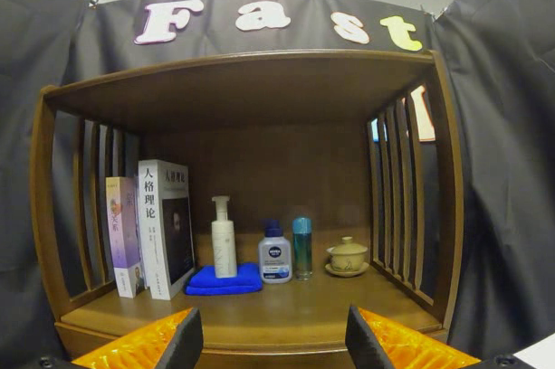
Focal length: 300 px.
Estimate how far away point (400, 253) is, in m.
0.46
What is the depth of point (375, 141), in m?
0.58
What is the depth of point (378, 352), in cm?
9.1
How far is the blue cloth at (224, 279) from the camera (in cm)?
50.8
